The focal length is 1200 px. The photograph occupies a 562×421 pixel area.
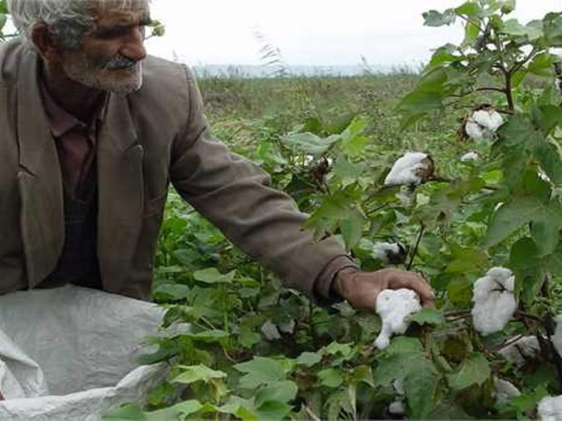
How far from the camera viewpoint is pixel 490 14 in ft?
6.01

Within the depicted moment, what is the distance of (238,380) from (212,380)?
320 mm

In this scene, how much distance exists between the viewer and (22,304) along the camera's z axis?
259cm

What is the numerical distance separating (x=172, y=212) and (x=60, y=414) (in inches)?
38.2

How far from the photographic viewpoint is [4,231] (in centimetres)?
255

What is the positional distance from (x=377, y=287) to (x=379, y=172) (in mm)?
218

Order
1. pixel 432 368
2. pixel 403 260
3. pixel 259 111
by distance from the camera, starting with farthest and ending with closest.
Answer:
pixel 259 111
pixel 403 260
pixel 432 368

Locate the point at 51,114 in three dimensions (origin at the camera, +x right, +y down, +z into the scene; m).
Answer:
(-0.48, -0.20, 2.50)

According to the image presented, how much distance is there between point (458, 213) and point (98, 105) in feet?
2.61

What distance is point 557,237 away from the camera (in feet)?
5.66

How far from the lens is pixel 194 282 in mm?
2665

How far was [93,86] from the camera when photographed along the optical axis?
7.82 ft

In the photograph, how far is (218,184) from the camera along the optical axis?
2619 mm

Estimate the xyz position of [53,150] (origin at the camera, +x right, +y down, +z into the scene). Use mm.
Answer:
(-468, -123, 2475)

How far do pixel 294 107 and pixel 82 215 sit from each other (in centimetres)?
304

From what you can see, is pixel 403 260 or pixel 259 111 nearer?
pixel 403 260

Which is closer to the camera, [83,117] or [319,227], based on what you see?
[319,227]

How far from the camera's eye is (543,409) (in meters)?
1.79

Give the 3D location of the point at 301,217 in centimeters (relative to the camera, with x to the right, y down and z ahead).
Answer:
(4, 1, 245)

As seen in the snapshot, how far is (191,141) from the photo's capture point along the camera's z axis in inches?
105

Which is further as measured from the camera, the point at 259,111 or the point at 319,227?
the point at 259,111

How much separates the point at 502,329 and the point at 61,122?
1044 millimetres

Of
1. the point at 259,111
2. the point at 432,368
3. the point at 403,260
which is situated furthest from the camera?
the point at 259,111
